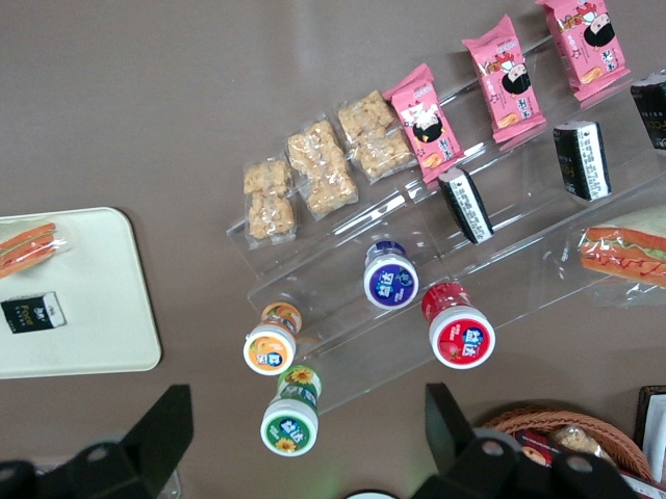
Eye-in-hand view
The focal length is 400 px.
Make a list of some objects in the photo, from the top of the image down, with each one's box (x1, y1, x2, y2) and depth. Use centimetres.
- pink snack packet: [536, 0, 630, 101]; 42.6 cm
- pink snack packet: [462, 15, 545, 142]; 43.6 cm
- clear acrylic display stand: [228, 37, 666, 413]; 61.3 cm
- pink snack packet: [383, 63, 464, 184]; 46.7 cm
- wrapped sandwich: [580, 206, 666, 288]; 35.1 cm
- white tray: [0, 207, 161, 378]; 61.5 cm
- wrapped sandwich: [0, 220, 65, 279]; 55.4 cm
- brown wicker basket: [484, 408, 652, 481]; 57.1 cm

